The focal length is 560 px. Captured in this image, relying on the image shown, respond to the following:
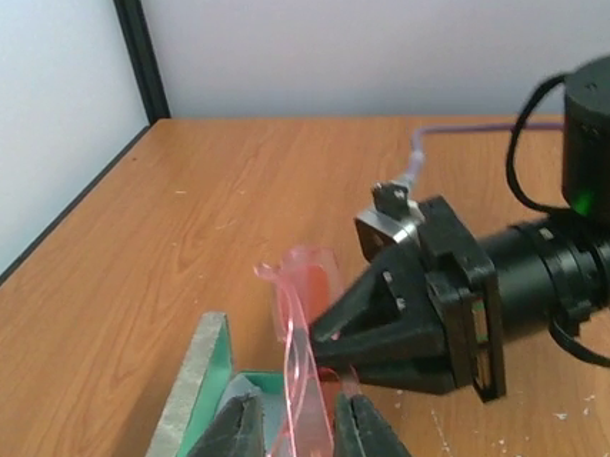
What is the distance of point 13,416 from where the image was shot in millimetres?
437

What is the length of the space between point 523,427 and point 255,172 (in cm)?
44.3

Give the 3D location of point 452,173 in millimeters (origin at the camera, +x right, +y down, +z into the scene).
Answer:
(171, -64, 655)

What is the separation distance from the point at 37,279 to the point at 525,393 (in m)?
0.48

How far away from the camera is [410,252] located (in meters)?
0.30

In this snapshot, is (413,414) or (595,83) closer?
(595,83)

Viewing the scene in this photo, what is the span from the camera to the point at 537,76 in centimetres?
75.8

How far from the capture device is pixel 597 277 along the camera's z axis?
27.3cm

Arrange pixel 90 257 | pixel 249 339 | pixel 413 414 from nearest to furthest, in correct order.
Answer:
pixel 413 414
pixel 249 339
pixel 90 257

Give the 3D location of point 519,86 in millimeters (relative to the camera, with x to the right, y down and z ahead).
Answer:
(293, -195, 770)

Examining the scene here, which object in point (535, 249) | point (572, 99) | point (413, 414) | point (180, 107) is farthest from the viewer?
point (180, 107)

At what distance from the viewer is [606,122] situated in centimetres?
23.1

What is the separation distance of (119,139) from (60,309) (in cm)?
36.5

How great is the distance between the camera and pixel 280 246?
0.58 meters

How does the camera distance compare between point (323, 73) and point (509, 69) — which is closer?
point (509, 69)

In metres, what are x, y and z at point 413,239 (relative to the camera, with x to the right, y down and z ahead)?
(0.064, 0.006, 0.331)

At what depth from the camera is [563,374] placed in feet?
1.36

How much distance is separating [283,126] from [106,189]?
262mm

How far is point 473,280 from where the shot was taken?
0.810ft

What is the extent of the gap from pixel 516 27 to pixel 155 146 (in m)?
0.52

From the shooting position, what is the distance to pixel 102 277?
569 millimetres

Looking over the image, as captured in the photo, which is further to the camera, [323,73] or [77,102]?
[323,73]

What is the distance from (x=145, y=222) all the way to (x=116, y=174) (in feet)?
0.45
